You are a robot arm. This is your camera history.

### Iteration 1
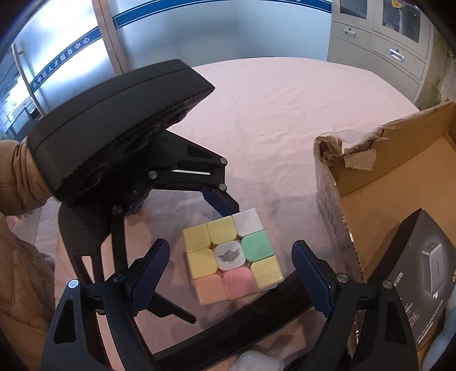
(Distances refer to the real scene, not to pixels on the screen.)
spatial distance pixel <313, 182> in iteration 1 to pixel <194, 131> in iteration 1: 18.4 centimetres.

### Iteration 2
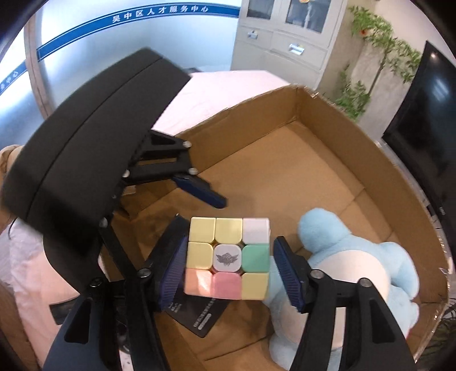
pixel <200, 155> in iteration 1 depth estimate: 14.9 centimetres.
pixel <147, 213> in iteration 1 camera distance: 19.0 centimetres.
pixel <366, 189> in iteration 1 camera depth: 17.7 centimetres.
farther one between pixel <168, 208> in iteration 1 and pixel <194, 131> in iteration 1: Pixel <194, 131> in iteration 1.
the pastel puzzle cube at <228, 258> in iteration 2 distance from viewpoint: 10.1 centimetres.
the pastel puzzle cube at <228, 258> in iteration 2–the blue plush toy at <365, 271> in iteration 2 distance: 12.5 centimetres.
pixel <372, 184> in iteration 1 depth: 17.9 centimetres.
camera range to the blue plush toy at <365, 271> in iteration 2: 10.7 centimetres.
